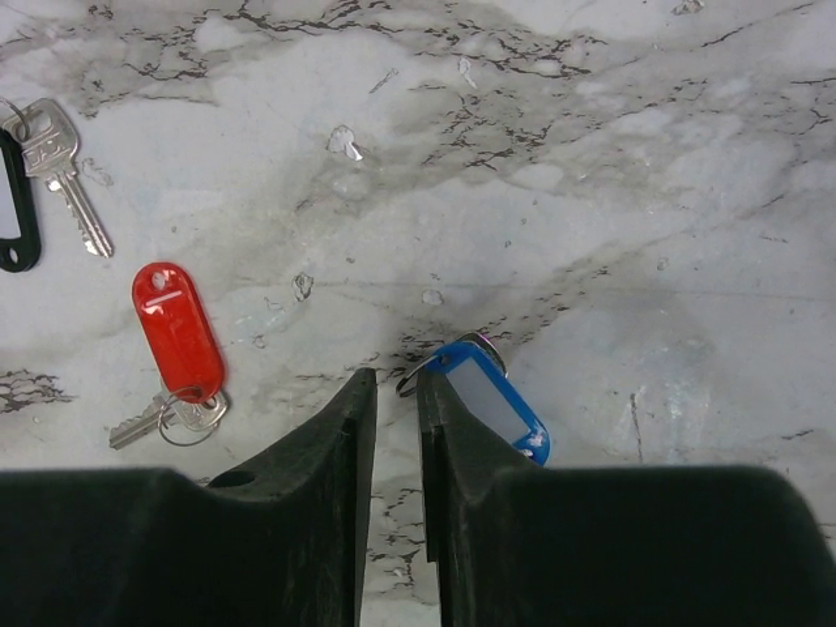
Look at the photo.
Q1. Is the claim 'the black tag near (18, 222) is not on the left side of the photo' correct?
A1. no

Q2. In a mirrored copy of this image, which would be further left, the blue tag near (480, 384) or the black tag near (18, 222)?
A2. the blue tag

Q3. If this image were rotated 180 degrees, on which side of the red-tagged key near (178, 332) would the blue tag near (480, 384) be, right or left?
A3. left

